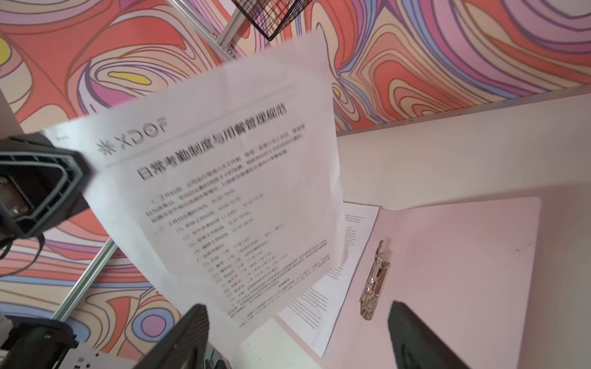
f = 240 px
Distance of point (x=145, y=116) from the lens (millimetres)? 153 millimeters
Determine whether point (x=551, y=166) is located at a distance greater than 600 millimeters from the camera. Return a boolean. false
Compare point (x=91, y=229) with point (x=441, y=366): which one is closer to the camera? point (x=441, y=366)
